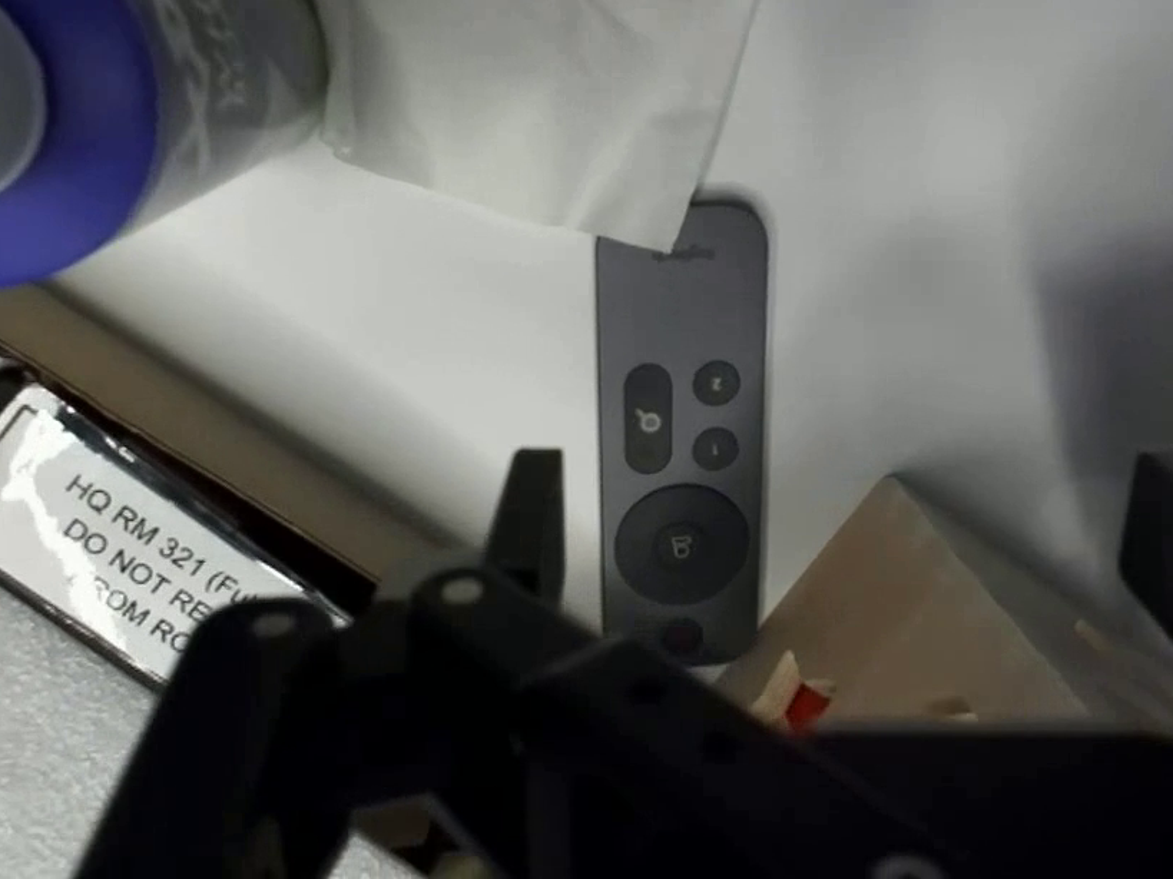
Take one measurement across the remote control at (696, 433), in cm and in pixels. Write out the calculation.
Physical size ≈ 4.6 cm
Edges: (599, 433), (765, 433)
Size in the image = 765 - 599 = 166 px
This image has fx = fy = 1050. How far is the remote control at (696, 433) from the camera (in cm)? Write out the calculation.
Distance from the camera = focal length · physical size / size in the image = 1050 · 4.6 / 166 = 29.1 cm
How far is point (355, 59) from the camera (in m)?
0.25
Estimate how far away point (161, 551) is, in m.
0.25
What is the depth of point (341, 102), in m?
0.26
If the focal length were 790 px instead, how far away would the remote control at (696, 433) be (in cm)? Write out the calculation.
Distance from the camera = focal length · physical size / size in the image = 790 · 4.6 / 166 = 21.9 cm
